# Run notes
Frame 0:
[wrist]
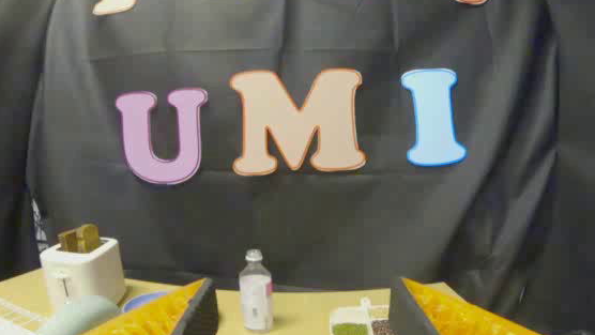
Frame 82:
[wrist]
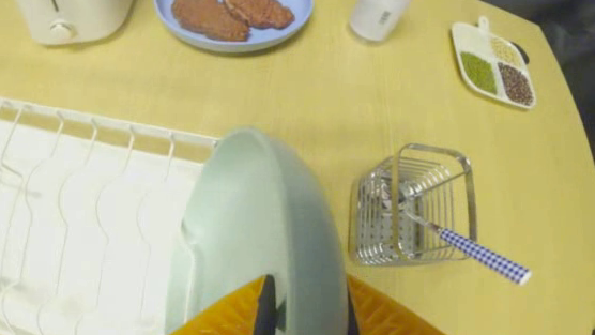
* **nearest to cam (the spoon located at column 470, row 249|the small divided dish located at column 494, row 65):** the spoon
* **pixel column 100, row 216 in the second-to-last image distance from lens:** 99.5 cm
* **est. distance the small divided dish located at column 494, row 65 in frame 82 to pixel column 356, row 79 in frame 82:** 24.7 cm
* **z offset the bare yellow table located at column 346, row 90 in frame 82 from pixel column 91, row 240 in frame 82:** 12.4 cm
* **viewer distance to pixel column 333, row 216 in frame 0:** 94.6 cm
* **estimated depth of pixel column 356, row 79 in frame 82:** 40.6 cm
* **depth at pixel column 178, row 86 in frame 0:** 98.1 cm
